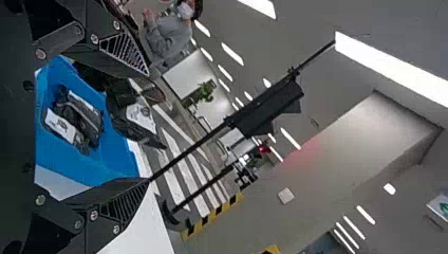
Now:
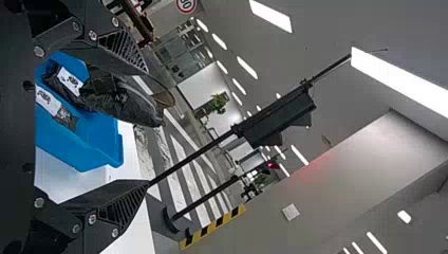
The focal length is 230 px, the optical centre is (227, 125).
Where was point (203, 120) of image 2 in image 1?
[191, 109]
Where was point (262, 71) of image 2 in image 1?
[248, 57]
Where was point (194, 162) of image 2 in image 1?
[189, 155]
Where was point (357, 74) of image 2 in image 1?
[342, 59]
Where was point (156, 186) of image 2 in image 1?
[154, 182]
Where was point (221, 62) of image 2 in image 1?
[205, 49]
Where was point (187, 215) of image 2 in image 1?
[186, 206]
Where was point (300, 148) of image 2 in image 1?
[290, 131]
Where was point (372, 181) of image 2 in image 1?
[360, 161]
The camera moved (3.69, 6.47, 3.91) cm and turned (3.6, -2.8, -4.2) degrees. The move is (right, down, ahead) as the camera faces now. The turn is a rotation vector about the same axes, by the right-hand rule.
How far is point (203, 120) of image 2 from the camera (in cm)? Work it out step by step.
Same point in image 1: (191, 109)
Lens distortion: small
Corrected for the turn = (191, 109) rotated by (-3.6, 2.8, 4.2) degrees = (203, 121)
Shift in y = 121 - 120 = 1 px, too small to triangulate
Depth by eye ≈ 845.4 cm
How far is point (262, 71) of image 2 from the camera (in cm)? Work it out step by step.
Same point in image 1: (248, 57)
Lens distortion: small
Corrected for the turn = (248, 57) rotated by (-3.6, 2.8, 4.2) degrees = (263, 74)
Shift in y = 74 - 71 = 3 px, too small to triangulate
Depth by eye ≈ 615.2 cm
